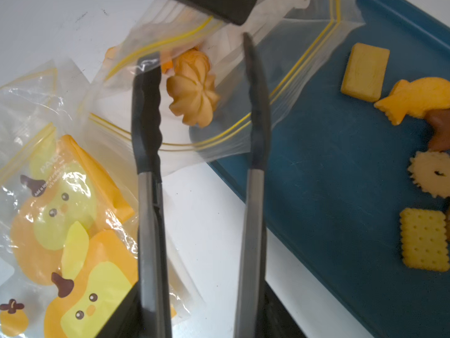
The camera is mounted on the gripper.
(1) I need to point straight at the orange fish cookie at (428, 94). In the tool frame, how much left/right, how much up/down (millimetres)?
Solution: 218 mm right, 63 mm up.
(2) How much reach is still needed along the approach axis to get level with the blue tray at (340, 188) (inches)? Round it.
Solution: 5 in.
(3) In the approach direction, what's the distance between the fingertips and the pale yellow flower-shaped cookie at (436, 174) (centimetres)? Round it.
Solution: 11 cm.
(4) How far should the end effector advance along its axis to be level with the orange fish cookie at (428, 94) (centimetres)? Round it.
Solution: 15 cm.
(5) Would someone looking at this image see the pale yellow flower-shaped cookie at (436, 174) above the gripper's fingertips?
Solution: Yes.
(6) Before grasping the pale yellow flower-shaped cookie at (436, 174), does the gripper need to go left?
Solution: No.
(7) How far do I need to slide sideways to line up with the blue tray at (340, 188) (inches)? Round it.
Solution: 5 in right.
